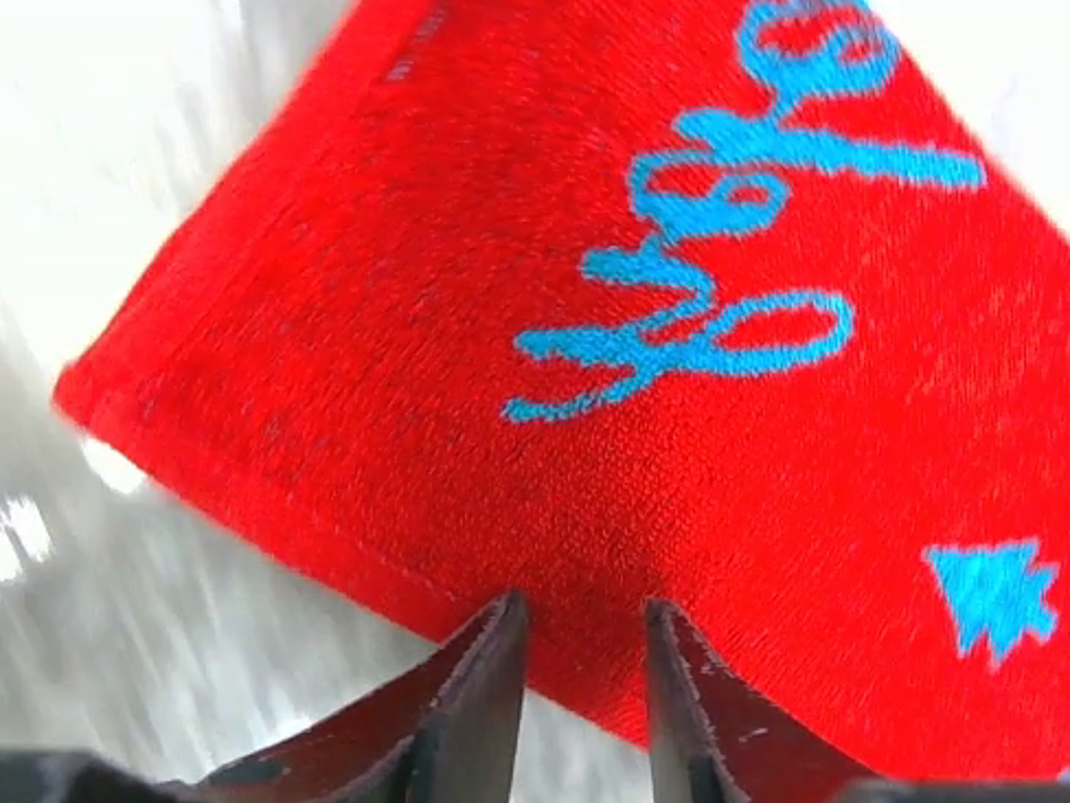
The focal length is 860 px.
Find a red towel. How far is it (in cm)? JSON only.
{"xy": [601, 295], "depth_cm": 14.0}
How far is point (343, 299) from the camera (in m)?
0.129
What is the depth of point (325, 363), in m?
0.130
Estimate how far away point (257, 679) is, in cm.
14.2
